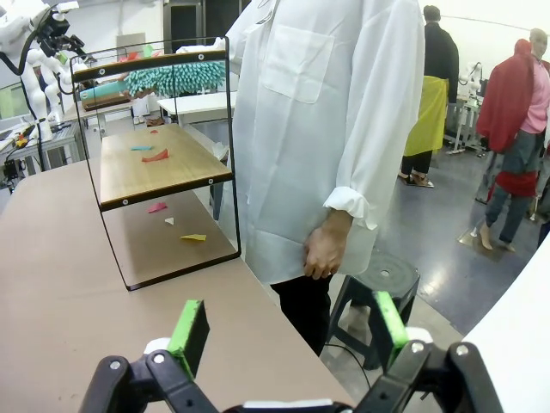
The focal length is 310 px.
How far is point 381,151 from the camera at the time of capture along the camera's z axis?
51.6 centimetres

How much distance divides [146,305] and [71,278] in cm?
18.0

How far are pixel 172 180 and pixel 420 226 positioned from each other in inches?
84.17

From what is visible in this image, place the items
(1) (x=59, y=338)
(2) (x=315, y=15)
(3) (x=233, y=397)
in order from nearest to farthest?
1. (3) (x=233, y=397)
2. (1) (x=59, y=338)
3. (2) (x=315, y=15)

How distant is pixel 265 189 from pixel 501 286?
1761mm

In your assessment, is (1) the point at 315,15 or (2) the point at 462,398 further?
(1) the point at 315,15

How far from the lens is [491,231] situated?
207.1 centimetres

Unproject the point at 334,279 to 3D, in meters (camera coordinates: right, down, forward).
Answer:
(0.346, 0.369, 1.758)

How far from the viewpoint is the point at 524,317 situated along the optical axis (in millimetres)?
385

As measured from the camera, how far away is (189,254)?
553 mm

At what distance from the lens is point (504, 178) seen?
167.0 cm

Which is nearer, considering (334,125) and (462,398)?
(462,398)

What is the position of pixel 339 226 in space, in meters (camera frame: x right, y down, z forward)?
(0.122, 0.021, 0.586)

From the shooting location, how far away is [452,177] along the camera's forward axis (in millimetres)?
2968

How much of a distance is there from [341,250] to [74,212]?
26.00 inches

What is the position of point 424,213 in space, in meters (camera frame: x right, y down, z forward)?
(1.219, -0.016, 2.323)

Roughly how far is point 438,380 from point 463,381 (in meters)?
0.01

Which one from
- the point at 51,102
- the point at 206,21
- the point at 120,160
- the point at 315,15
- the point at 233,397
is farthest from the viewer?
the point at 206,21

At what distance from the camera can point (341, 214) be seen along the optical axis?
0.58 m

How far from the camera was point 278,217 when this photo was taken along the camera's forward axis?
67.5cm

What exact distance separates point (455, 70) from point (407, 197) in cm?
124.7

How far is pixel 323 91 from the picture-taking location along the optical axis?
52.5cm

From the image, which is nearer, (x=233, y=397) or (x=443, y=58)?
(x=233, y=397)
